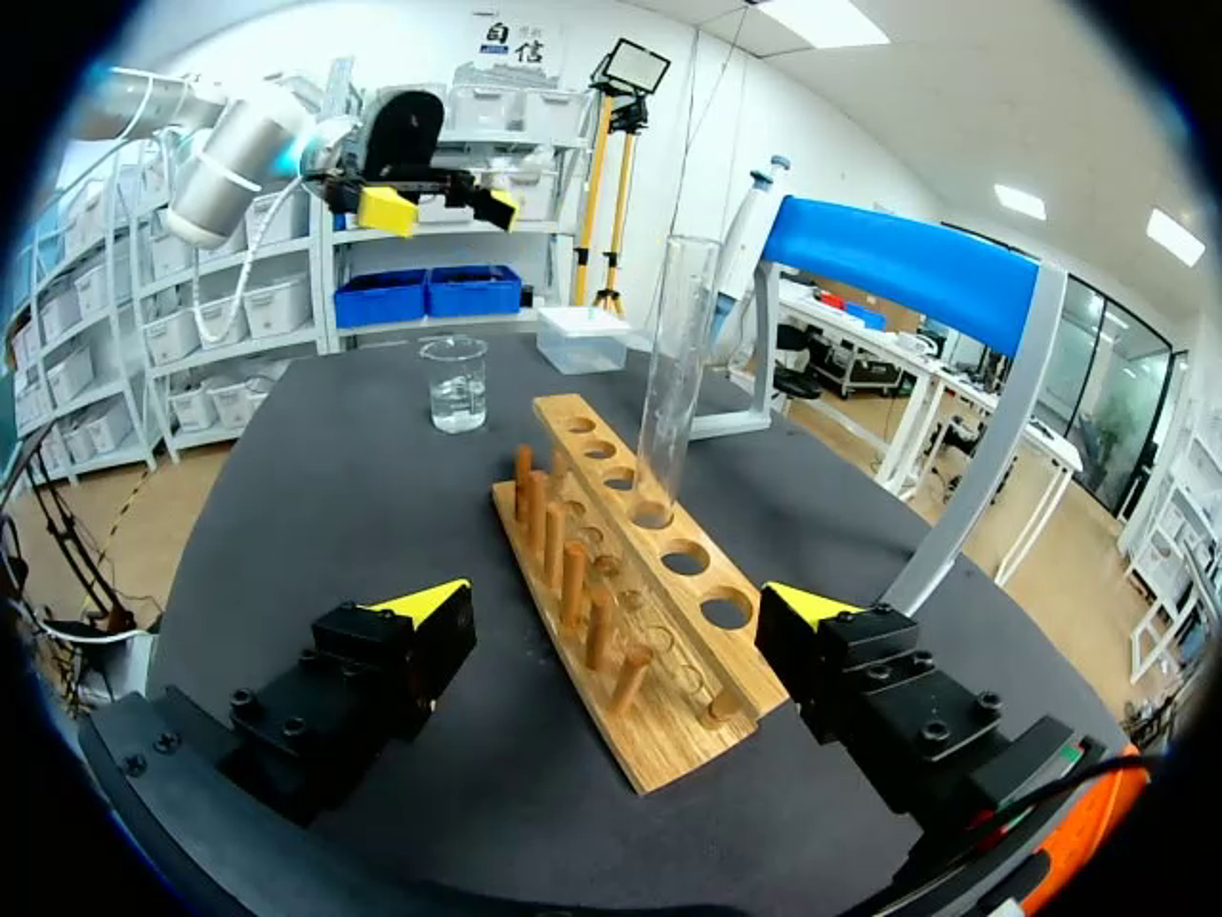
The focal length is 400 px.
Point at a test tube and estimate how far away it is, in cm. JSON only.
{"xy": [684, 310], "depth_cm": 14.1}
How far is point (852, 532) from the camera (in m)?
0.322
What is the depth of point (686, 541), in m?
0.177
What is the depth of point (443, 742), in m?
0.146
